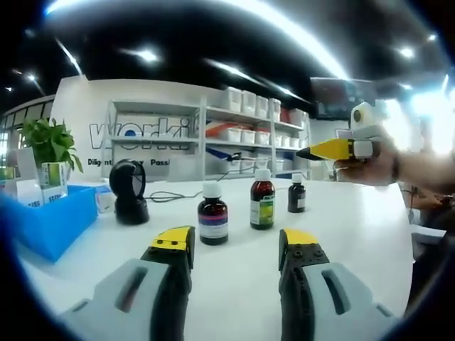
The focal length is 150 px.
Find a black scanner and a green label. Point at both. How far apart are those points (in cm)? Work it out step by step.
Black scanner: at (129, 192), depth ~ 25.9 cm
Green label: at (261, 204), depth ~ 27.3 cm
Gap in the image plane ~ 27.1 cm
Depth gap = 27.3 - 25.9 = 1.4 cm
Straight-line distance = sqrt(gap in the image plane**2 + depth gap**2) = sqrt(27.1**2 + 1.4**2) = 27.1 cm
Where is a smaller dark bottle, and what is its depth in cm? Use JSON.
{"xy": [296, 193], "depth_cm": 35.5}
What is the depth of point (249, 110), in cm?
261.1
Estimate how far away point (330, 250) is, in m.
0.163
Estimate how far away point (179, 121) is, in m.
2.336
